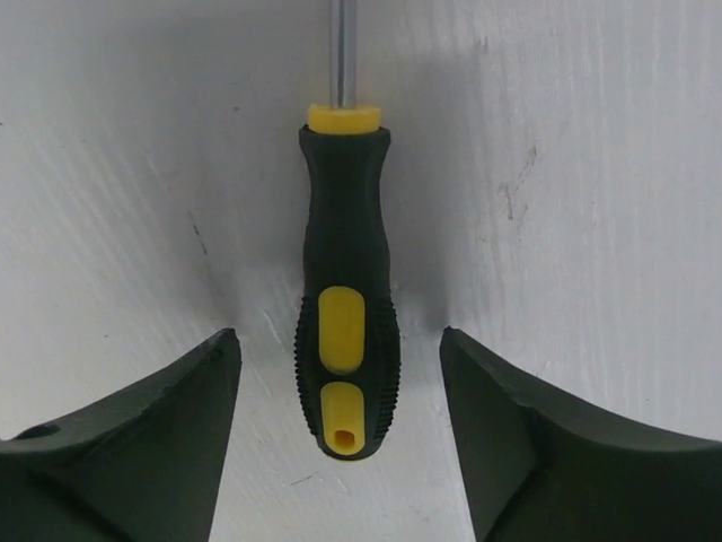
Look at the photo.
Tell me the distance from the viewpoint to the spot at pixel 679,283. No need to be exact.
Roughly 148 millimetres from the viewpoint.
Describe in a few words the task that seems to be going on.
Picking up a screwdriver
the spot at pixel 76,44 or the spot at pixel 350,490 nearer to camera
The spot at pixel 76,44 is closest.
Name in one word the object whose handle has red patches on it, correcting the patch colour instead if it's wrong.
Yellow
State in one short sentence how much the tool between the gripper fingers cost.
The photo can't show what the screwdriver cost.
